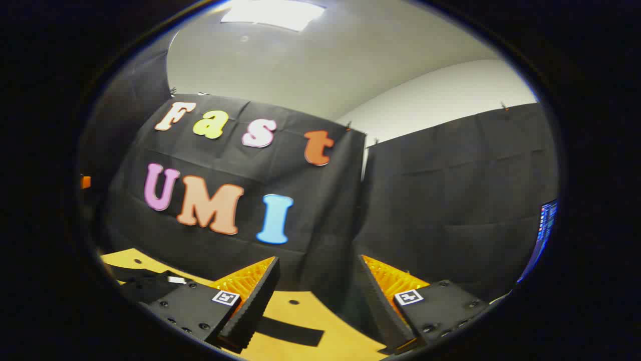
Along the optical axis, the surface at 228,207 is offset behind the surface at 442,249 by 231 millimetres.
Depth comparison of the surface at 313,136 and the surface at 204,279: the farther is the surface at 313,136.
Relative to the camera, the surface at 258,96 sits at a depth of 1975 millimetres.
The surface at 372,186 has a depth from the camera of 1003 millimetres.
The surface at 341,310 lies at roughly 815 millimetres from the camera.
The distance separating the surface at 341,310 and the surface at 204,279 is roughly 859 millimetres.
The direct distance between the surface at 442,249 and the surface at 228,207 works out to 1065 millimetres.
